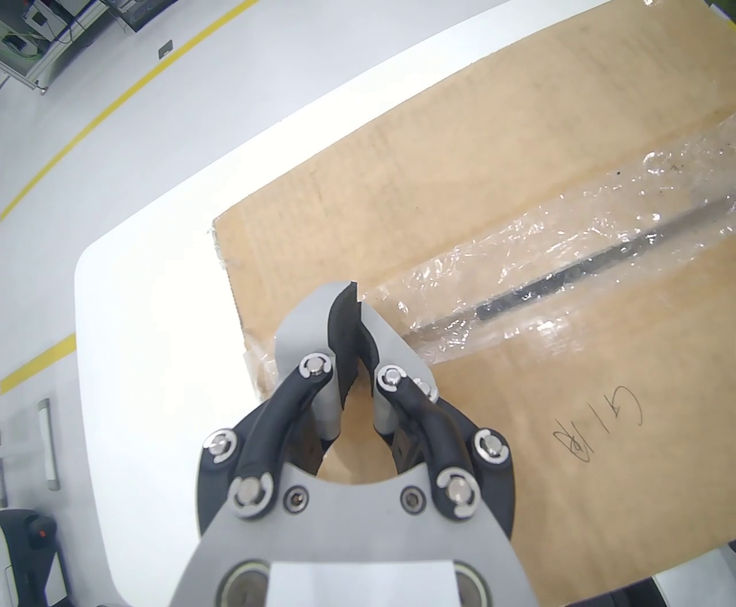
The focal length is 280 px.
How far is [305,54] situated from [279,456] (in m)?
1.686

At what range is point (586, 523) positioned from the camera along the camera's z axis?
9.9 centimetres

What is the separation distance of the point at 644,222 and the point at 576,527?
5.06 inches

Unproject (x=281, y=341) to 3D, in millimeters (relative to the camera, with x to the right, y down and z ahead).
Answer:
(-29, 13, 104)

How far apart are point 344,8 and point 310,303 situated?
177.8cm

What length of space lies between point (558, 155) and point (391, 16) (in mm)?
1557

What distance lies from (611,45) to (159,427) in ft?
1.854

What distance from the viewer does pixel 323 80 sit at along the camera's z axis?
116.2 centimetres

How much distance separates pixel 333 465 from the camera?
0.129 metres

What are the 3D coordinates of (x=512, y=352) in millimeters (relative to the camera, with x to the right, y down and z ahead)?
(66, 20, 116)

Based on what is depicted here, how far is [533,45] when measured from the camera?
133 millimetres

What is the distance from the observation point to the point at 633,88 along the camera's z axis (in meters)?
0.115

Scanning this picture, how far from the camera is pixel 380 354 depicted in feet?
0.333

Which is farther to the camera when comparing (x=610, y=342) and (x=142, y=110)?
(x=142, y=110)

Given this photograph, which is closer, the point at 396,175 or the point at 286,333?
the point at 286,333

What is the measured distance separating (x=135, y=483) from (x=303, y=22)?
187.2 cm

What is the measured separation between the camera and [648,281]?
104 mm

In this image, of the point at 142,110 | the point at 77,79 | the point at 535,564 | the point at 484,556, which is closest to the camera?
the point at 484,556

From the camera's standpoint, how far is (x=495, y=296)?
121 mm

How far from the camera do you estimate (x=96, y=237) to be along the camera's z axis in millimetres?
1440

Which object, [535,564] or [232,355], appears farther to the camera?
[232,355]

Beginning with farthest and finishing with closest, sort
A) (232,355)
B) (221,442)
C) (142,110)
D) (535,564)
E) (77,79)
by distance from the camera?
(77,79), (142,110), (232,355), (535,564), (221,442)

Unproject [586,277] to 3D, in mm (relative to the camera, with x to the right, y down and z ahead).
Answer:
(96, -12, 112)
